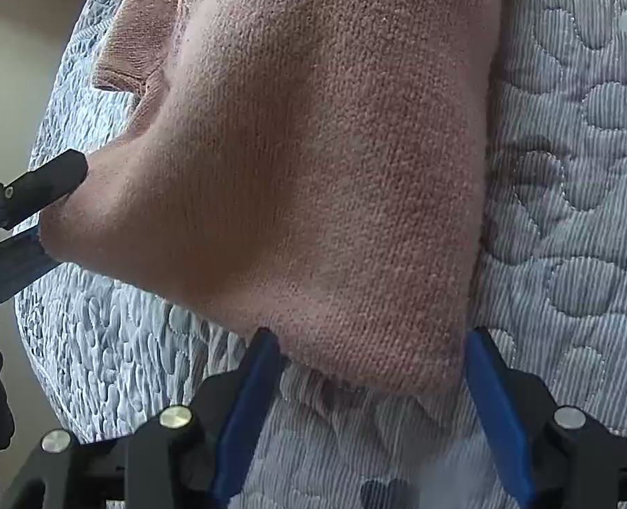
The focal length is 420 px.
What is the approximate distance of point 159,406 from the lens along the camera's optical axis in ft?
0.862

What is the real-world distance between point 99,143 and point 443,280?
0.412 metres

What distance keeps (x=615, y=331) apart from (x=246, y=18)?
15.4cm

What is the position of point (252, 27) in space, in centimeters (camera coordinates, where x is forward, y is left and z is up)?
(12.4, 2.2, 7.4)

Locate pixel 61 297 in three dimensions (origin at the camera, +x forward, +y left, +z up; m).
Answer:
(0.399, 0.275, -0.049)

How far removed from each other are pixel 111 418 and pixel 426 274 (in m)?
0.312

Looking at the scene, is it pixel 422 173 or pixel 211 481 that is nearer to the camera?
pixel 211 481

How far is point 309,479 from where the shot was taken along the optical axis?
0.517 feet

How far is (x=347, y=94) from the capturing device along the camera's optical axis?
4.76 inches

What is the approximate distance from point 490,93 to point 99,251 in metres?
0.174

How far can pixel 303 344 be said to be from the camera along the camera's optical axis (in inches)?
5.33

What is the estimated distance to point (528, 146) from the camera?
12.7 cm

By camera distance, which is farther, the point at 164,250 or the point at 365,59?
the point at 164,250

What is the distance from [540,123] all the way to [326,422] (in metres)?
0.139

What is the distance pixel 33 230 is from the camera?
21.6cm

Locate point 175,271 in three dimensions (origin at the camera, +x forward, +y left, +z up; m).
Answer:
(0.165, 0.056, -0.007)

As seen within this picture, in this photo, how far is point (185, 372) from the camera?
0.237 metres

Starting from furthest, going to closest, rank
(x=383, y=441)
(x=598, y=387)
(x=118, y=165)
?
1. (x=118, y=165)
2. (x=383, y=441)
3. (x=598, y=387)

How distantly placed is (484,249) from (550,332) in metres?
0.036

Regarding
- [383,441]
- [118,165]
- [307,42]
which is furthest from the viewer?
[118,165]

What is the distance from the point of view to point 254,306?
149mm

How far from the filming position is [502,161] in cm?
13.3

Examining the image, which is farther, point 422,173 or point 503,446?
point 422,173
